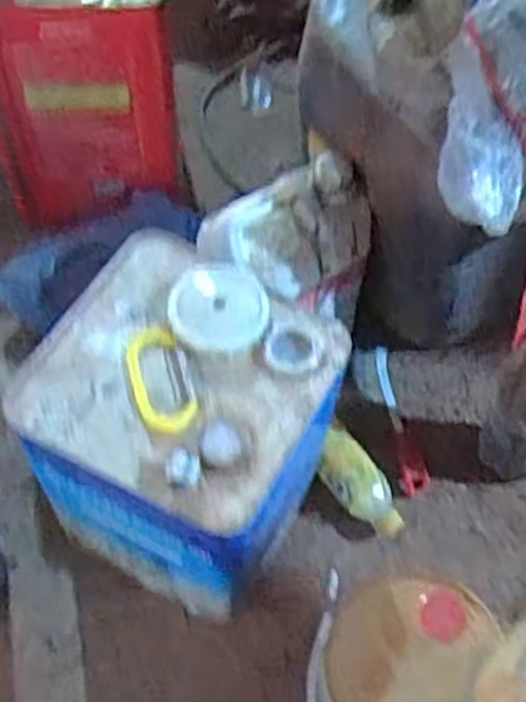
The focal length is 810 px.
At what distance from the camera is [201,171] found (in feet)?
4.25

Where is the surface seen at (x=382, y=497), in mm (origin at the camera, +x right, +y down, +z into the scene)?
(149, 183, 981)

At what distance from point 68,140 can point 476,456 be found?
66.7cm

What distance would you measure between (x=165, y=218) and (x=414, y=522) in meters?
0.53

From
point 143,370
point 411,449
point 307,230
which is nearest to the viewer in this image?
point 143,370

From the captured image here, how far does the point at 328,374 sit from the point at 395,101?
33.4cm

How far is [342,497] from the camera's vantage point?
38.45 inches

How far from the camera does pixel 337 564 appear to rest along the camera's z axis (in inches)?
37.46

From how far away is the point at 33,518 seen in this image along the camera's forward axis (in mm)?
975

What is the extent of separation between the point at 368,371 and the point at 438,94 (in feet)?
1.28

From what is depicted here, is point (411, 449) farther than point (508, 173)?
Yes

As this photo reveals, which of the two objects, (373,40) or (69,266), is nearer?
(373,40)

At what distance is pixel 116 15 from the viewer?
94.3cm

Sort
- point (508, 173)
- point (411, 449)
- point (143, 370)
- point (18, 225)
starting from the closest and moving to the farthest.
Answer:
point (143, 370) → point (508, 173) → point (411, 449) → point (18, 225)

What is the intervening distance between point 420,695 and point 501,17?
658mm

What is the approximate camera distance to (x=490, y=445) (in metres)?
1.05

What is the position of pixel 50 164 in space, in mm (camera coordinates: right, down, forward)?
(-279, -245, 1146)

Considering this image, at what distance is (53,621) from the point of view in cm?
90.3

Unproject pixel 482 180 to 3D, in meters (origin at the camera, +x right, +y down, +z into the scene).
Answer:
(0.216, -0.166, 0.791)

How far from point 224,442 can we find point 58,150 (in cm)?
61.5

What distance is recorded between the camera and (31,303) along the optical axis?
1.06 meters

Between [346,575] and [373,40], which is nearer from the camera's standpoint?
[373,40]

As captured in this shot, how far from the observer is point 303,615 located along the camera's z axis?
93.0 cm
